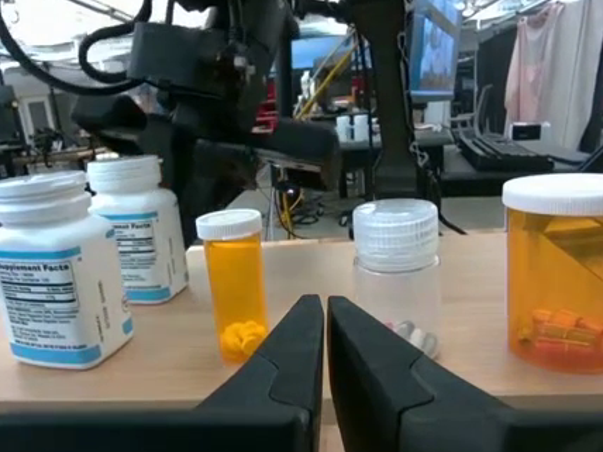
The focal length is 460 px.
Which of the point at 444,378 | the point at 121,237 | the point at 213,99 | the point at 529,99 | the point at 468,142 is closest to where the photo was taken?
the point at 444,378

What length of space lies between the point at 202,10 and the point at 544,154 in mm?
955

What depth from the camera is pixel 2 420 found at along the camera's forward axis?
0.033 metres

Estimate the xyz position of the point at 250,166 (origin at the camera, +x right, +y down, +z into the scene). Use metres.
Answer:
(-0.034, -0.039, 0.301)

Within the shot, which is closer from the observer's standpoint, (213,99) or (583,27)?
(213,99)

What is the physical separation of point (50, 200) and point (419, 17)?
0.983 metres

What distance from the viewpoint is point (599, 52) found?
11.013ft

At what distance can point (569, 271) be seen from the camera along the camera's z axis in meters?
0.163

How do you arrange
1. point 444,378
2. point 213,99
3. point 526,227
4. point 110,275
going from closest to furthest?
1. point 444,378
2. point 526,227
3. point 110,275
4. point 213,99

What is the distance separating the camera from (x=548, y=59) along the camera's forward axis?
12.282 feet

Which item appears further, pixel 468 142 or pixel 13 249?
pixel 468 142

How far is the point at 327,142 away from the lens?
28.2 centimetres

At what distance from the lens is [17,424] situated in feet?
0.108

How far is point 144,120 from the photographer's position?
1.052 feet

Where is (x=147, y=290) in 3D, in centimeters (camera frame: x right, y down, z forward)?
(-8.6, 3.6, 25.0)

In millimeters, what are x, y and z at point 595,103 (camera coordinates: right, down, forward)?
(2158, -902, 3438)

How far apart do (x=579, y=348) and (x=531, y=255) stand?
0.124 feet

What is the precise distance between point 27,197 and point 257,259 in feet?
0.311

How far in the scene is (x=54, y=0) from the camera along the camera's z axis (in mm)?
4373

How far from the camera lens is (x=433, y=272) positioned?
0.177m

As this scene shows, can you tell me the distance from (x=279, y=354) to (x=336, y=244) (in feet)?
0.899

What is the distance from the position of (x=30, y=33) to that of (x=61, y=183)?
521.9 centimetres
